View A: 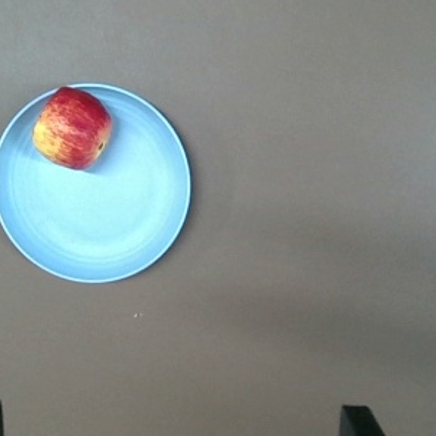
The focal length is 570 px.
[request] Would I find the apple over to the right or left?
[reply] left
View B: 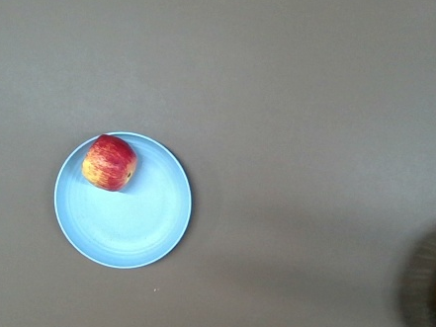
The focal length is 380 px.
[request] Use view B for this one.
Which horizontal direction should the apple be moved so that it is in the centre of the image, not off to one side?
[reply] right
